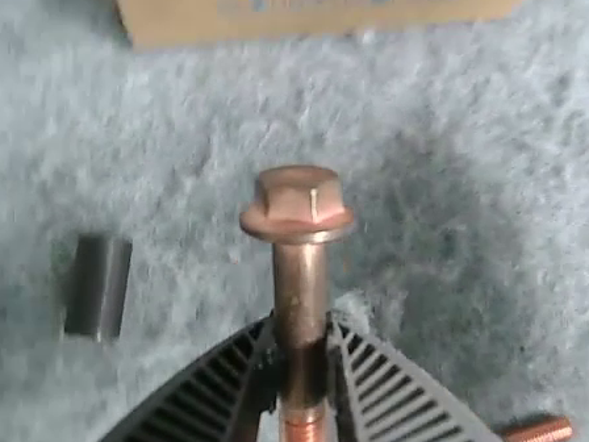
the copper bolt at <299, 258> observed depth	114 mm
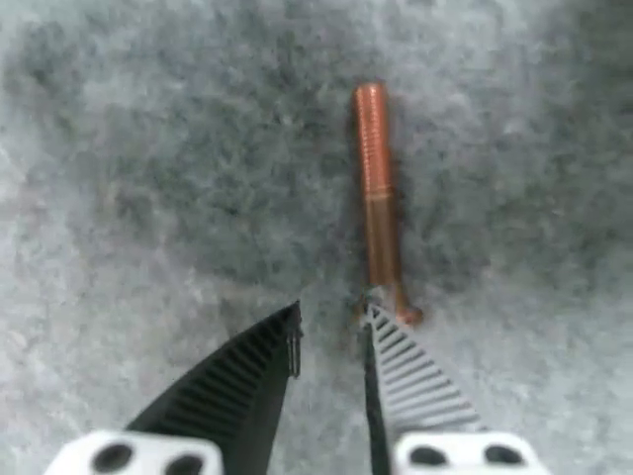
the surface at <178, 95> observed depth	136 mm
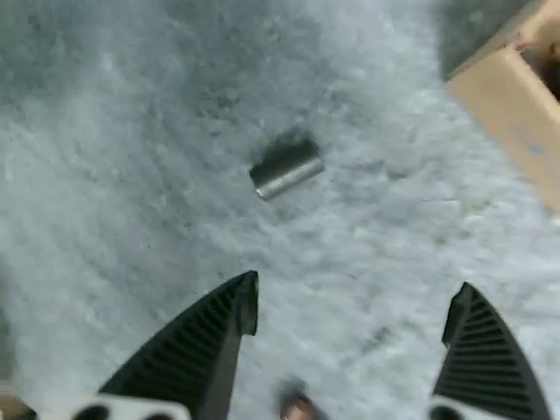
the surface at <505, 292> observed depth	207 mm
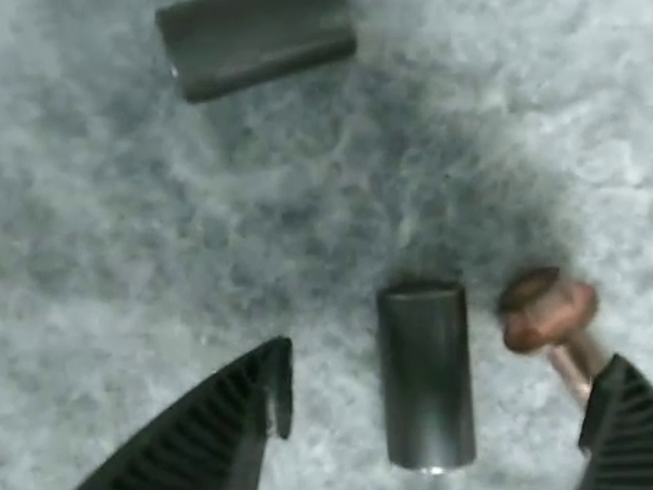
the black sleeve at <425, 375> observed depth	117 mm
